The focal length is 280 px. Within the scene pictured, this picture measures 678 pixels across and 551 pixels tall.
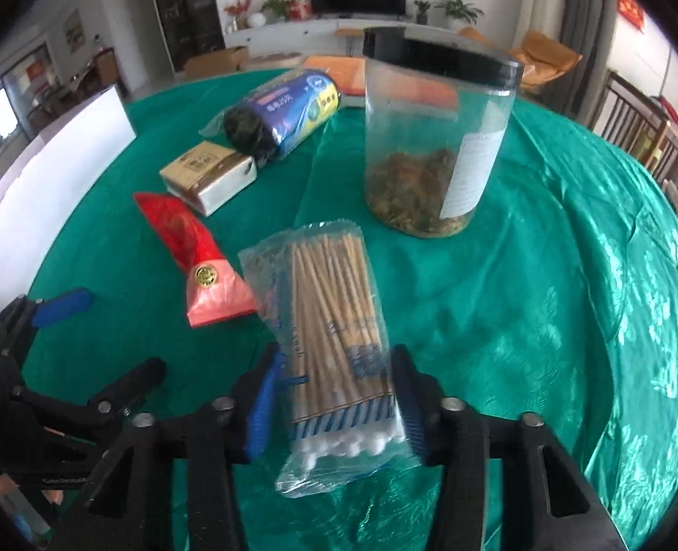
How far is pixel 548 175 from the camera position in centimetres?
21.0

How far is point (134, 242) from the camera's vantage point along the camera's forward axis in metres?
0.182

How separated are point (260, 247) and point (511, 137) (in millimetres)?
301

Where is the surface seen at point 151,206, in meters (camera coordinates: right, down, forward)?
(-0.132, -0.050, 0.160)

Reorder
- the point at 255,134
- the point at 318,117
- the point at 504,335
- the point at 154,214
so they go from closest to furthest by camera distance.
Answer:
the point at 504,335
the point at 154,214
the point at 255,134
the point at 318,117

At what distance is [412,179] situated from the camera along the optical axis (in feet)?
0.472

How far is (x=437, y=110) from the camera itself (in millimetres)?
103

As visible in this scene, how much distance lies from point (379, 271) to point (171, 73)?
163.11 inches

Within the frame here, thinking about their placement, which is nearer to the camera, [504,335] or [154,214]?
[504,335]

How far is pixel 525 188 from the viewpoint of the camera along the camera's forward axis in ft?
0.653

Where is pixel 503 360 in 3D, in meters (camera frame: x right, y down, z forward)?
(0.090, 0.046, 0.127)

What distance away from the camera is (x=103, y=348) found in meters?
0.134

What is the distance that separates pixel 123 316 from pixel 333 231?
0.154 metres

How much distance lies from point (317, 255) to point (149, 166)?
0.821 feet

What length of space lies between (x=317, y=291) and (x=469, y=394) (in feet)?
0.304

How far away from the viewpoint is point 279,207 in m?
0.191

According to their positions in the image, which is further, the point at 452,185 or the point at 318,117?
the point at 318,117

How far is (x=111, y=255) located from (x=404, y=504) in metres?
0.267

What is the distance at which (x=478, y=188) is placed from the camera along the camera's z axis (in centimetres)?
14.2

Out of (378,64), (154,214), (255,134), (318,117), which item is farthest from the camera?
(318,117)

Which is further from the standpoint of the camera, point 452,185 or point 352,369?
point 452,185

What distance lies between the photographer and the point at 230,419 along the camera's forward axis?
0.069 meters

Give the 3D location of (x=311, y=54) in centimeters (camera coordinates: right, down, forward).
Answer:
(-24.7, -206.7, 198.3)
